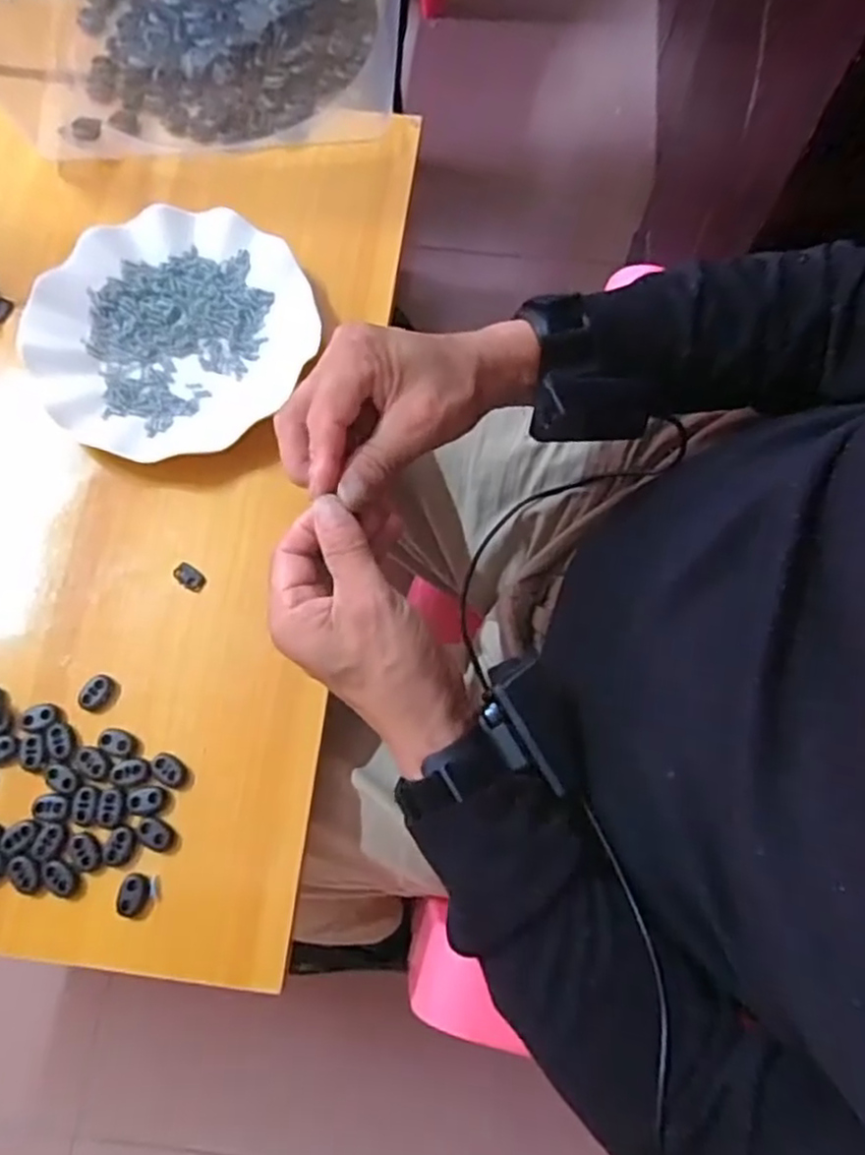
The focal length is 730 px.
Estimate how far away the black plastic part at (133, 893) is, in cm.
39.2
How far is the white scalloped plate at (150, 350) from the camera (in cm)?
48.5
